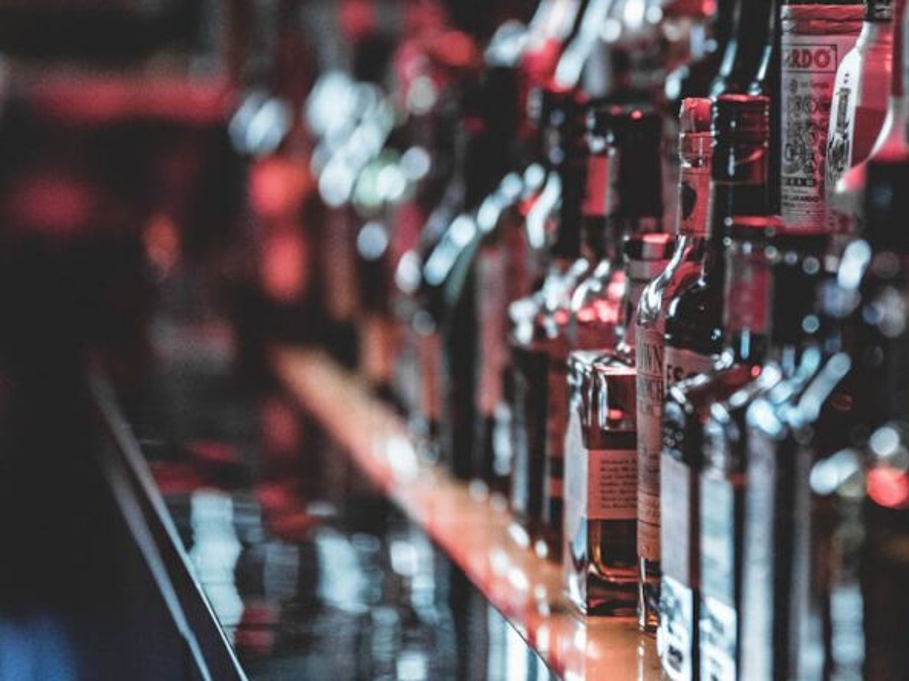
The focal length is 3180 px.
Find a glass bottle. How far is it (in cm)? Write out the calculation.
Position in the image: (655, 340)
Edge pixels: (641, 626), (698, 100)
Size in pixels = sqrt((698 - 641)^2 + (626 - 100)^2) = 529 px
Real size ≈ 30.3 cm
Depth = focal length * real size / size in pixels = 3180 * 30.3 / 529 = 182.1 cm
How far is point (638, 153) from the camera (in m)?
1.98
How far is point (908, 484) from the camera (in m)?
1.50
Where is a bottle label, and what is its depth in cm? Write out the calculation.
Position in the image: (759, 559)
Edge pixels: (756, 675), (759, 433)
Size in pixels = sqrt((759 - 756)^2 + (675 - 433)^2) = 242 px
Real size ≈ 12.0 cm
Depth = focal length * real size / size in pixels = 3180 * 12.0 / 242 = 157.7 cm
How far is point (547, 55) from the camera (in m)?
2.59
